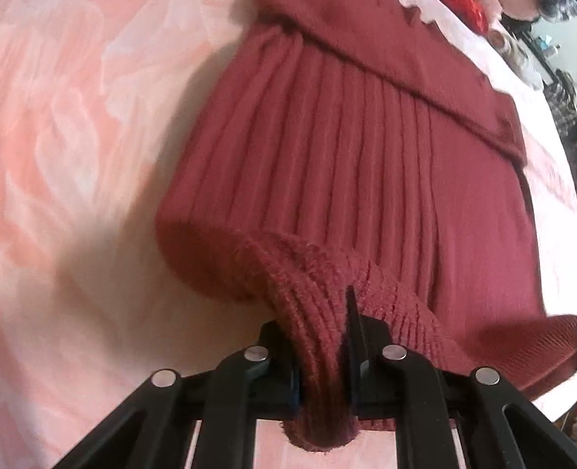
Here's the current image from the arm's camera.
Quick one: depth of the surface at (143, 48)? Answer in a sentence.
=> Along the camera's viewing axis, the surface at (143, 48) is 18.8 centimetres out.
So how far away from us is the surface at (127, 333) in this picture? Answer in a sentence.
=> The distance from the camera to the surface at (127, 333) comes out to 15.0 centimetres.
Is the separation between the surface at (111, 122) and the camera under 30 centimetres?
=> yep
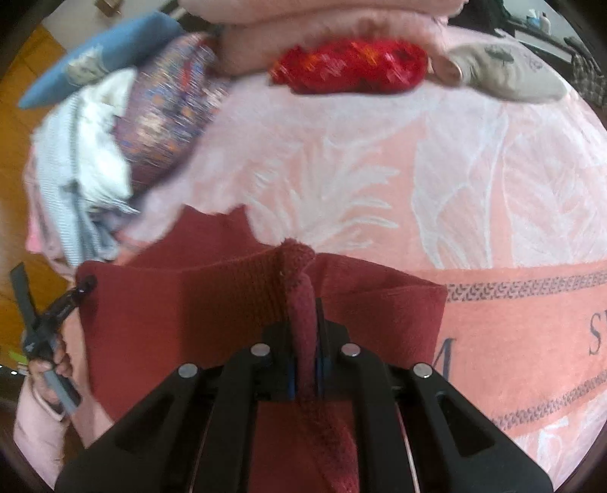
Quick one: depth of the surface at (450, 284)? Answer in a sentence.
=> Along the camera's viewing axis, the surface at (450, 284) is 15.2 centimetres out.
So how far away from us is the surface at (162, 291) in this picture? Answer in a sentence.
=> The distance from the camera to the surface at (162, 291) comes out to 19.5 centimetres.
Is the separation between the surface at (250, 120) and the camera under 60 centimetres?
=> yep
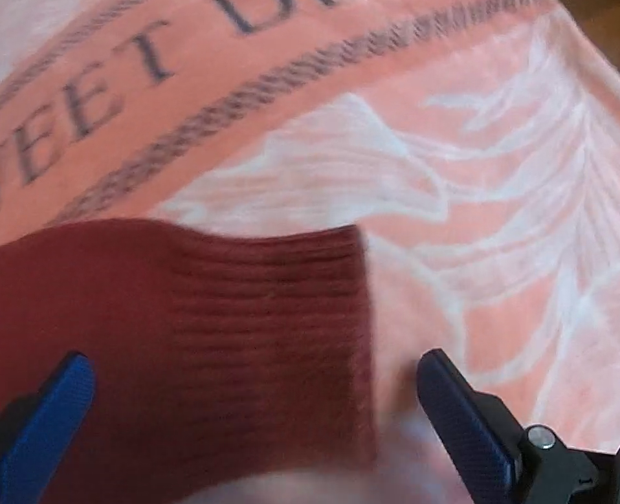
Quick one: depth of the surface at (323, 128)? Answer in a sentence.
=> Along the camera's viewing axis, the surface at (323, 128) is 13.0 centimetres out.
So how far away from us is the surface at (471, 369) in this picture? Answer in a sentence.
=> The distance from the camera to the surface at (471, 369) comes out to 11.0 centimetres.
Is the separation between the surface at (73, 465) and the camera under 8 centimetres?
=> nope
